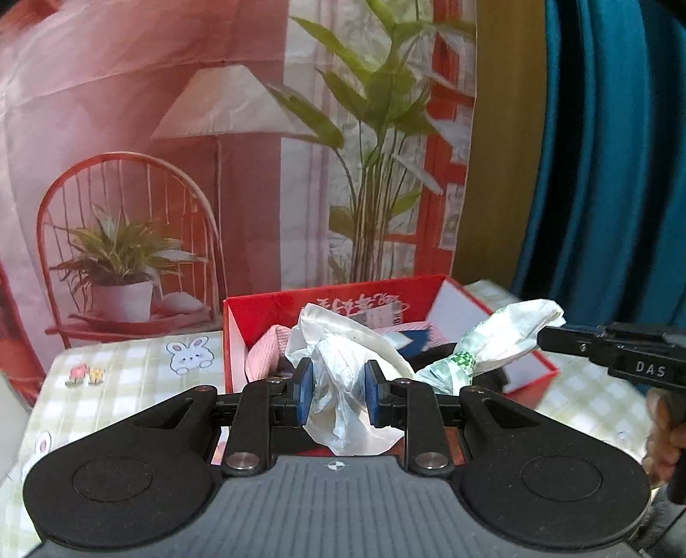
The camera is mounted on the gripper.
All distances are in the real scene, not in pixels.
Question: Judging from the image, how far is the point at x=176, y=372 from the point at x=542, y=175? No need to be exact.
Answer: 0.87 m.

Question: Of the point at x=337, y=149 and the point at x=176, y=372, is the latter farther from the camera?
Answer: No.

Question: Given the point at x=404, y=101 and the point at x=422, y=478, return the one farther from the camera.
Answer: The point at x=404, y=101.

